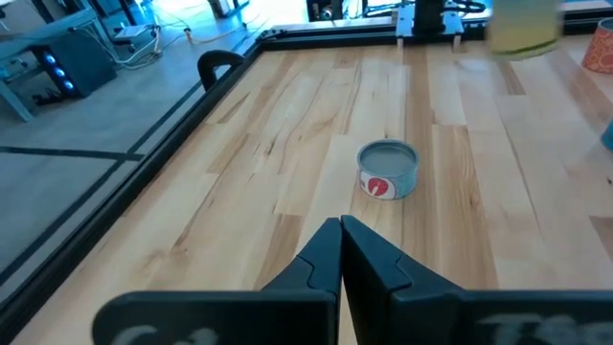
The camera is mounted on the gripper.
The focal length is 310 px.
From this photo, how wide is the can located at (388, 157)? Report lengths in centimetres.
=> 5.9
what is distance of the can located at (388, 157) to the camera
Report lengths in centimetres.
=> 34.3
